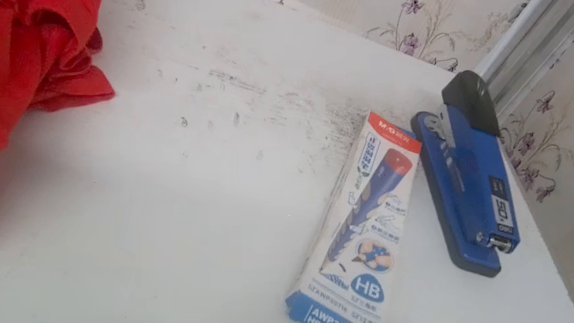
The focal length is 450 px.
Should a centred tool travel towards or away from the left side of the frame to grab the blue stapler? away from
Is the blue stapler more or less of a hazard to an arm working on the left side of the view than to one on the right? less
